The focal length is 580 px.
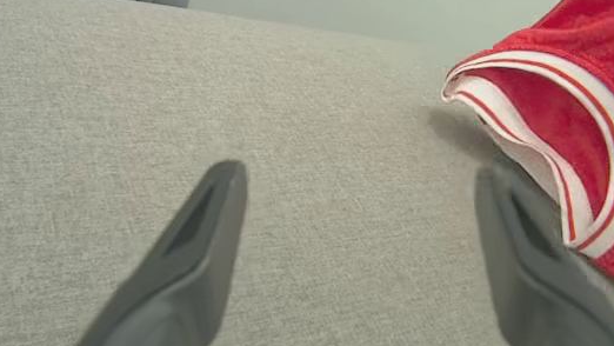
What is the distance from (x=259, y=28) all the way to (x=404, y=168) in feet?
0.611

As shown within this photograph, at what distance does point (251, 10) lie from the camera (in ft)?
2.741

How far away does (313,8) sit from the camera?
875 mm

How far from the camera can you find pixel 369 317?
245 millimetres

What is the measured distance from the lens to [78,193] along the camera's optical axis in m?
0.239

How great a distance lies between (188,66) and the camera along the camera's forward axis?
348mm

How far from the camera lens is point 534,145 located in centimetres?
36.3

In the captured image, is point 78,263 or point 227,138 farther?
point 227,138

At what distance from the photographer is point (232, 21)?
45.0 cm

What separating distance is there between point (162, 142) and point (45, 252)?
85 millimetres

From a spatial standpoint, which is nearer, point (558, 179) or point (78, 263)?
point (78, 263)

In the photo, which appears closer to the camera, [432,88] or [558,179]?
[558,179]

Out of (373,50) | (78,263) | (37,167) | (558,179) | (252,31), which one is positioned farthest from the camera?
(373,50)

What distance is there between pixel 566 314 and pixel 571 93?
32.2 cm

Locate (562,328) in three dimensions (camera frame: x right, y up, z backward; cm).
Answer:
(3.3, -2.0, -7.1)

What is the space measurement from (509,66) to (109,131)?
0.252 m

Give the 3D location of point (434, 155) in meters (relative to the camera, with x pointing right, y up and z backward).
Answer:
(0.084, 0.012, -0.369)

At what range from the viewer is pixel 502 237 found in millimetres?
88

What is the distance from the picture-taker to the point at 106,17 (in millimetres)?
377

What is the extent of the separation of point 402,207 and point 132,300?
24.6cm

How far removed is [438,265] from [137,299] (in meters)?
0.231

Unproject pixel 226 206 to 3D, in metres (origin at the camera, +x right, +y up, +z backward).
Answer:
(-0.013, -0.005, -0.093)

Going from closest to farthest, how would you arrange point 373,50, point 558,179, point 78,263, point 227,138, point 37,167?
point 78,263, point 37,167, point 227,138, point 558,179, point 373,50
